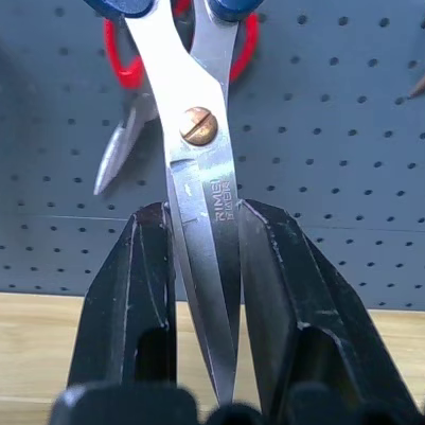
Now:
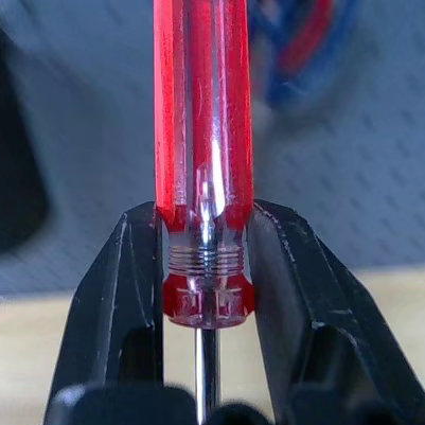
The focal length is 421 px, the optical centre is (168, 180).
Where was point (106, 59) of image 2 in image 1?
[40, 48]
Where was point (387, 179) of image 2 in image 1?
hidden
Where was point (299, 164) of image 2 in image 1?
hidden
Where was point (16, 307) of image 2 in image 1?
out of view
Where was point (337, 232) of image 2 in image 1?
hidden
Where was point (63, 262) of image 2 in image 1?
out of view
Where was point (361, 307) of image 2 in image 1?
on the gripper
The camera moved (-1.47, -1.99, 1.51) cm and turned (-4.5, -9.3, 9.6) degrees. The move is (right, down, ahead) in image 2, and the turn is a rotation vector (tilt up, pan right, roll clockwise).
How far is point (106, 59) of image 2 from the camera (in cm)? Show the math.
Same point in image 1: (40, 48)
Lens distortion: small
Without the rotation = (40, 48) rotated by (4.5, 9.3, -9.6) degrees = (87, 34)
Parallax in y = 34 - 59 = -25 px
Pixels from centre = 34 - 180 = -146 px
Depth = (focal length * move down - pixels from centre * move ahead) / parallax = (421 * (-1.99) - (-146) * 1.51) / (-25) = (-837.79 - (-220.46)) / (-25) = -617.33 / (-25) = 24.7 cm
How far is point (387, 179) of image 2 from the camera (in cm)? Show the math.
Same point in image 1: hidden, so can't triangulate
Estimated depth ≈ 28.6 cm
